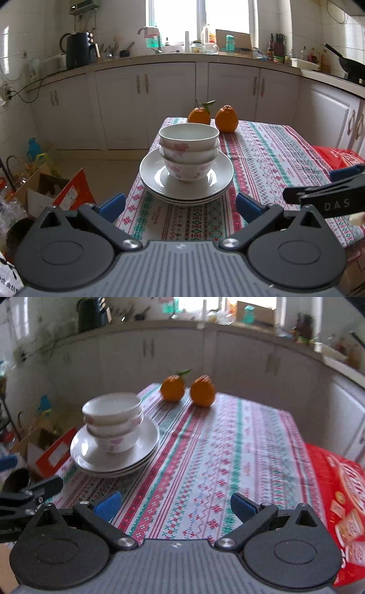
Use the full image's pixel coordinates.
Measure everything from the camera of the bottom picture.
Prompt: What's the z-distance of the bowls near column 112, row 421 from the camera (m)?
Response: About 0.245 metres.

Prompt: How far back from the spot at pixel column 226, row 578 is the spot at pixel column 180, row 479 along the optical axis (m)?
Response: About 0.264 metres.

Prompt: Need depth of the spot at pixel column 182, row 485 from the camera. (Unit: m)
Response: The camera is 0.292 metres from the spot at pixel column 182, row 485.

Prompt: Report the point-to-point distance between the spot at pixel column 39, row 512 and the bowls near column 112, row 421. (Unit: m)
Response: Roughly 0.197 metres in a straight line.

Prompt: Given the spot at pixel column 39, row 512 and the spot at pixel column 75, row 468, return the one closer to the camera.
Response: The spot at pixel column 39, row 512 is nearer.

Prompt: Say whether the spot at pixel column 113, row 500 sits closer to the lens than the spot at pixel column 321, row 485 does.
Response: yes

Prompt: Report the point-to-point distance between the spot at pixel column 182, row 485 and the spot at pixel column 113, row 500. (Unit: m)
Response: I'd say 0.186 metres.

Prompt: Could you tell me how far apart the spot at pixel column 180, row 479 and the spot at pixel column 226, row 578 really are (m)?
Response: About 0.264 metres, straight-line.

